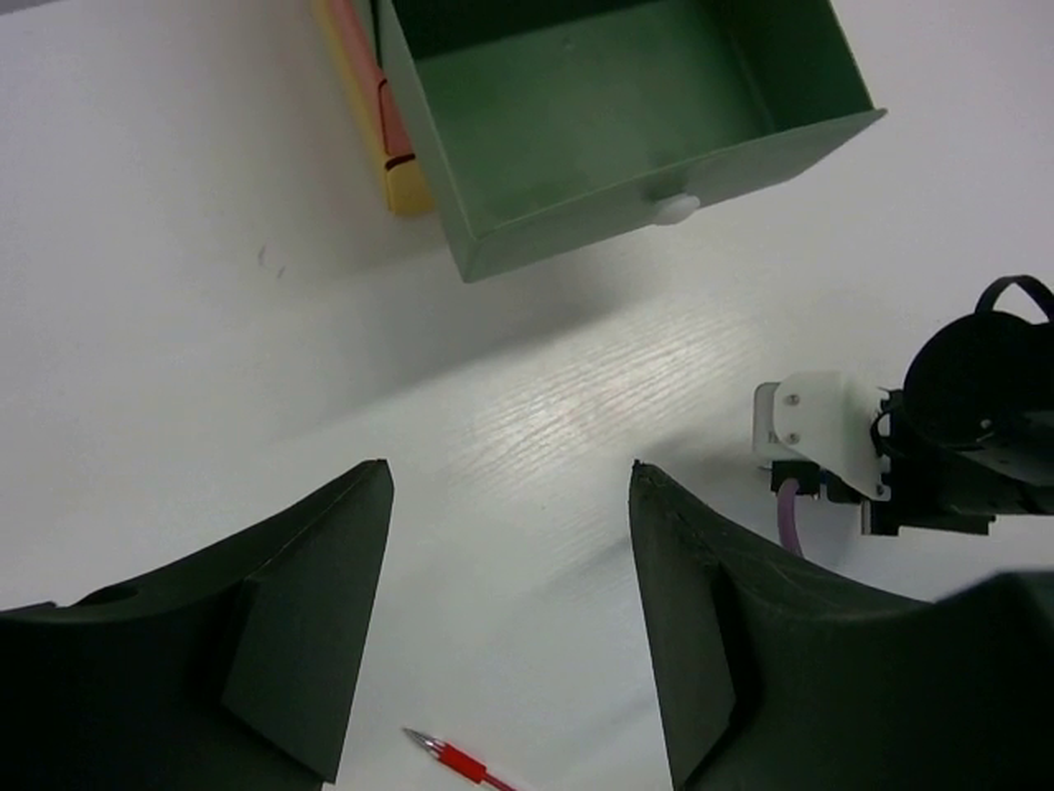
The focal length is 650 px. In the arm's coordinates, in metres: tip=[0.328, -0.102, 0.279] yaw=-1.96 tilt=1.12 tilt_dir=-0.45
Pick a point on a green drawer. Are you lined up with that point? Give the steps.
Green drawer: at (572, 124)
Spot straight below the gripper: (461, 530)
Error right in the image ~ 0.043 m
Error up in the image ~ 0.183 m
Image right, in the arm's axes = (cos(yaw), sin(yaw)) = (cos(-1.96), sin(-1.96)) = (-0.379, -0.925)
Image up, in the arm's axes = (-sin(yaw), cos(yaw)) = (0.925, -0.379)
Move = error right * image right + error up * image up = 0.043 * (-0.379, -0.925) + 0.183 * (0.925, -0.379) = (0.153, -0.109) m
New position = tip + move = (0.328, -0.102) + (0.153, -0.109) = (0.481, -0.211) m
Length of the move = sqrt(0.153**2 + (-0.109)**2) = 0.188 m
Lined up (within 0.02 m)? 0.188 >= 0.02, so no
